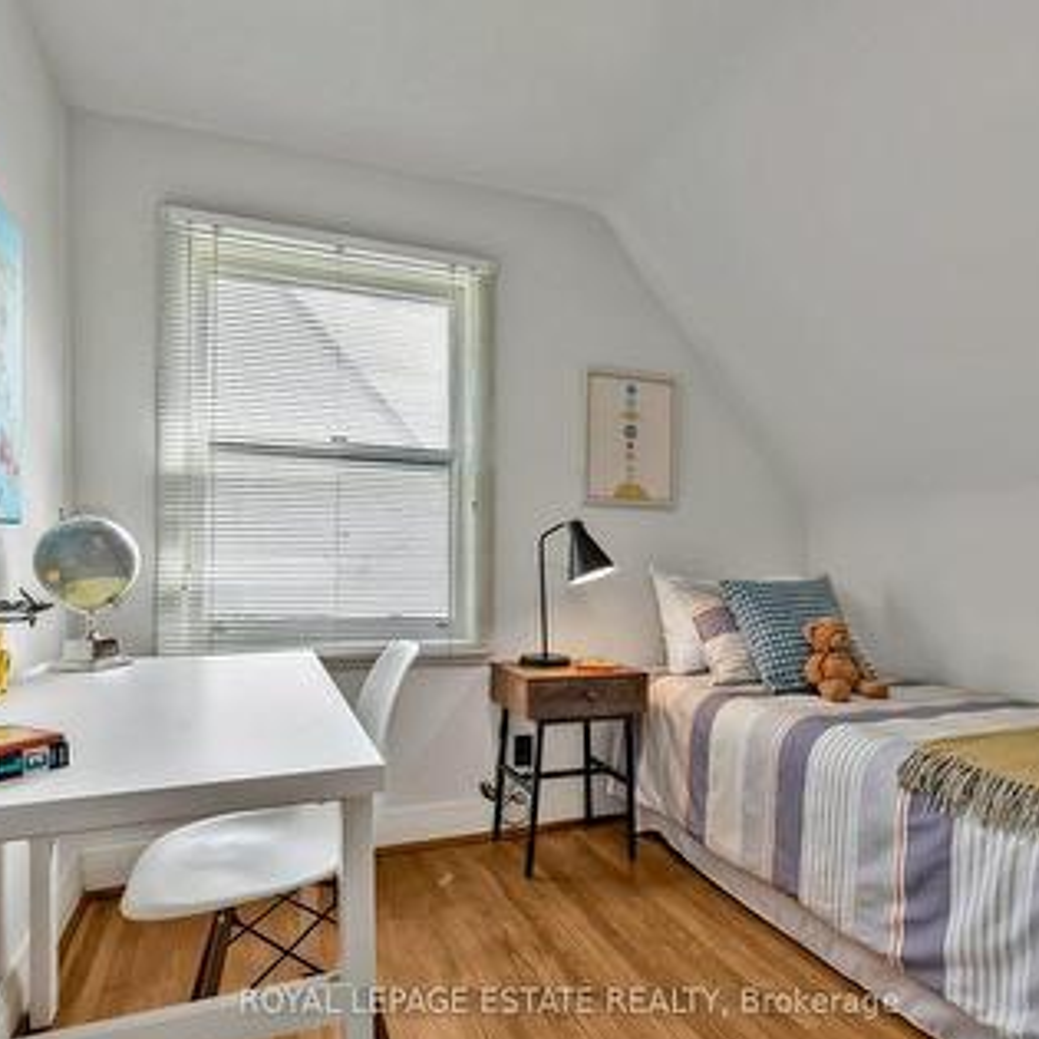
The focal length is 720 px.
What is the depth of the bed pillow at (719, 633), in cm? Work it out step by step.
Edges: (700, 581), (736, 685)
Physical size: about 39.9 cm
Size in pixels = sqrt((736 - 700)^2 + (685 - 581)^2) = 110 px
Distance from the camera = focal length * physical size / size in pixels = 720 * 39.9 / 110 = 261.2 cm
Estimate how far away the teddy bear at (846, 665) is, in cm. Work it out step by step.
Edges: (815, 619), (867, 699)
Physical size: about 31.3 cm
Size in pixels = sqrt((867 - 815)^2 + (699 - 619)^2) = 95 px
Distance from the camera = focal length * physical size / size in pixels = 720 * 31.3 / 95 = 237.2 cm
